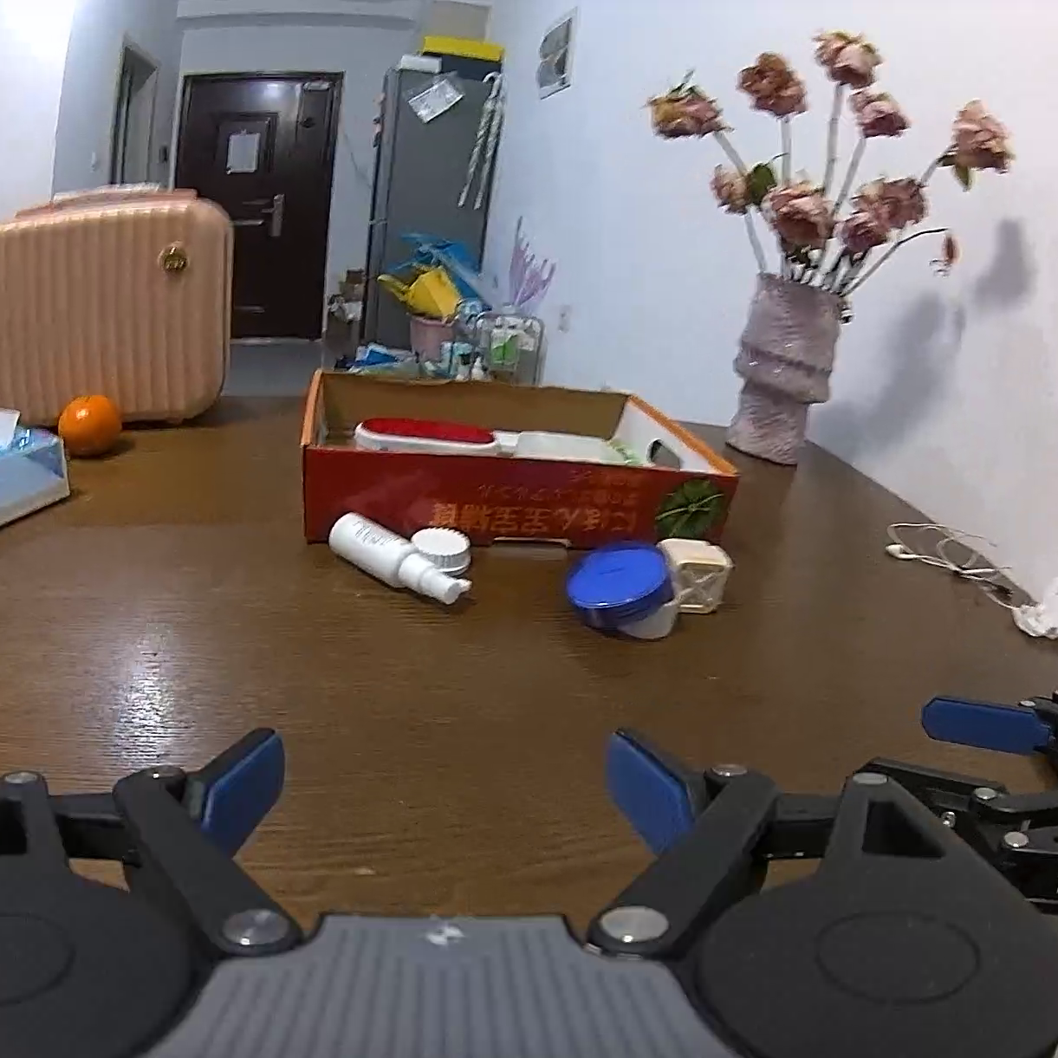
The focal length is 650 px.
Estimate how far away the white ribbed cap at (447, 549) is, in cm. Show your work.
Physical span ≈ 4.3 cm
Opposite edges: (414, 533), (471, 562)
Span in pixels = √((471 − 414)² + (562 − 533)²) = 64 px
Distance from the camera = focal length × physical span ÷ span in pixels = 650 × 4.3 ÷ 64 = 43.7 cm
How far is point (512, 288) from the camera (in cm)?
250.0
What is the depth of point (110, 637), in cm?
33.0
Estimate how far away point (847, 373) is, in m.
0.842
